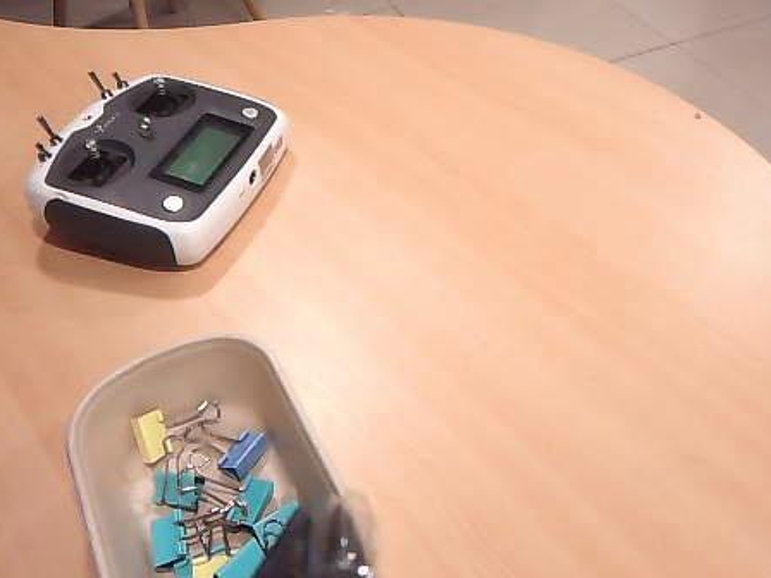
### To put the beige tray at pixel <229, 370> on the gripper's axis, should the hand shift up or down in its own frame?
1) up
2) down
2)

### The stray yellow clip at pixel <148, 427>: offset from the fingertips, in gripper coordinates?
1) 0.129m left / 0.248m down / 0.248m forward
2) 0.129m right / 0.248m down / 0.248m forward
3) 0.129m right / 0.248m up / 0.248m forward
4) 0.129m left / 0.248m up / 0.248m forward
1)

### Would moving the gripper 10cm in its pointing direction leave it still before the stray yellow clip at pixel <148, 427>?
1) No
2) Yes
2)

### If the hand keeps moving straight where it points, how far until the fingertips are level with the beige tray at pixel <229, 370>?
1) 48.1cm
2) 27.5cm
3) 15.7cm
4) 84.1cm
2)

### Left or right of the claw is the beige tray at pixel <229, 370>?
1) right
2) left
2)

